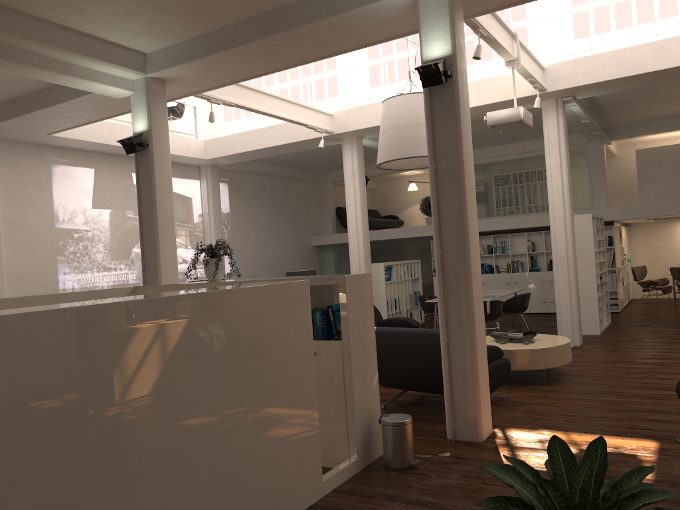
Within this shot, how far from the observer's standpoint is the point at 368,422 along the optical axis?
5.95 meters

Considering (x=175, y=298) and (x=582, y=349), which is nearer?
(x=175, y=298)

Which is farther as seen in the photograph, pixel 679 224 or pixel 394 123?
pixel 679 224

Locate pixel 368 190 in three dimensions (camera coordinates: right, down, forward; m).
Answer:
(1.23, -2.79, 25.62)

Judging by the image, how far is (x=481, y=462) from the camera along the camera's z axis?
5.75 metres

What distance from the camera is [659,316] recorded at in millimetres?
15459

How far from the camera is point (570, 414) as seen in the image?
7.14 meters

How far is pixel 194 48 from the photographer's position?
325 inches

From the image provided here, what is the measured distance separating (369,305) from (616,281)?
42.8 feet

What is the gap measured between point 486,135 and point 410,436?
41.8 ft

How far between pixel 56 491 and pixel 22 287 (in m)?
10.5

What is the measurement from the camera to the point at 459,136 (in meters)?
6.36

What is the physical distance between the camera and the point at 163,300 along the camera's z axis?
377 centimetres

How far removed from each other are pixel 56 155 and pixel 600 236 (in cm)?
1280

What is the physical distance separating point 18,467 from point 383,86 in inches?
502

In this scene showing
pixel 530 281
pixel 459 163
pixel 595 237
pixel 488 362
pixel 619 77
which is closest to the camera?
pixel 459 163

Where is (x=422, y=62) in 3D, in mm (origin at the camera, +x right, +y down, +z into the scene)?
(913, -2147, 6554)

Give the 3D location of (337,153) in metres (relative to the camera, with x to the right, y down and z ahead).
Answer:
(-0.07, -3.13, 18.19)

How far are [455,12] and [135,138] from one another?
490cm

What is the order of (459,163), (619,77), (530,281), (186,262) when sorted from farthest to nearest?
(530,281), (186,262), (619,77), (459,163)

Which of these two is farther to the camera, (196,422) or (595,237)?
(595,237)

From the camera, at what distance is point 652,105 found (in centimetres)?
1450

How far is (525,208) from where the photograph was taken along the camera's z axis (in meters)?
18.6
